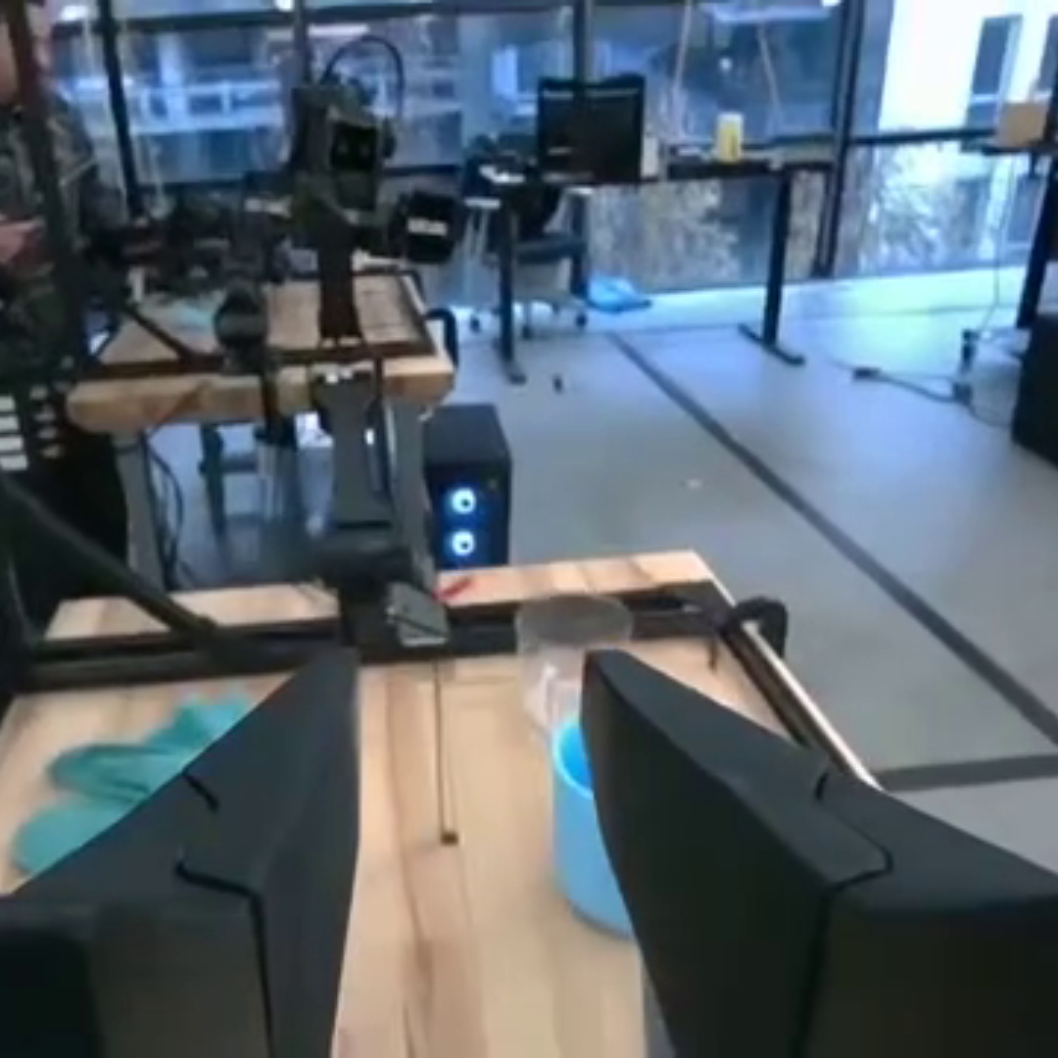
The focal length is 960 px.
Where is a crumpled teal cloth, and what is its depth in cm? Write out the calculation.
Location: (130, 771)
Edge pixels: (13, 843), (204, 700)
Apparent size = √((204 − 13)² + (843 − 700)²) = 239 px
Real size ≈ 18.7 cm
Distance from the camera = focal length × real size ÷ apparent size = 960 × 18.7 ÷ 239 = 75.1 cm
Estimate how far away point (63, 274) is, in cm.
203.2
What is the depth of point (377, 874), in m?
0.726
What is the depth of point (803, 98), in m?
4.134
